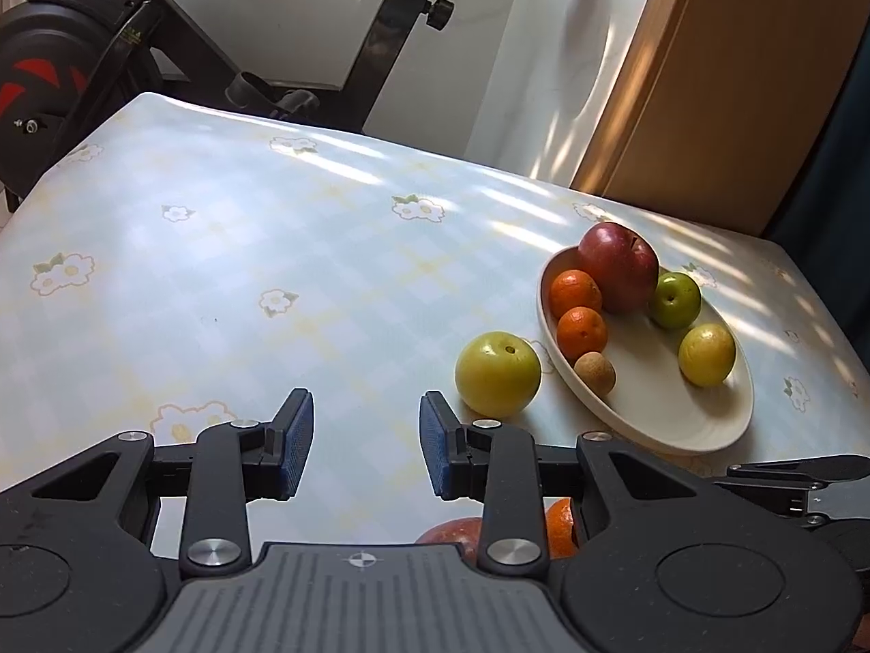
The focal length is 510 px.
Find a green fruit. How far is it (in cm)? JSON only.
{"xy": [500, 372], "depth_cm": 25.9}
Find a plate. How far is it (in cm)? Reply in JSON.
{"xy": [654, 409], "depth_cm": 30.1}
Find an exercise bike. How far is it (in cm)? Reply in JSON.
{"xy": [64, 57], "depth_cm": 72.3}
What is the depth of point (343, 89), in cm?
81.4
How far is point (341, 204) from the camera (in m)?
0.409
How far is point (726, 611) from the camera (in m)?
0.040
